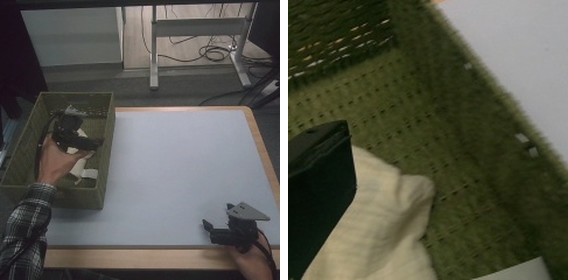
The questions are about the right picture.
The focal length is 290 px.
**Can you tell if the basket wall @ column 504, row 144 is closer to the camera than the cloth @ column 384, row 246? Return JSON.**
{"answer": true}

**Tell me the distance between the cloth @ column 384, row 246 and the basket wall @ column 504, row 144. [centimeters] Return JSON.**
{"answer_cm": 11.3}

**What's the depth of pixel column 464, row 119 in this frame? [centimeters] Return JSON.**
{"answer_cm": 21.7}

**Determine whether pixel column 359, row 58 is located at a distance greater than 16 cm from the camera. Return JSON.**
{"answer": true}

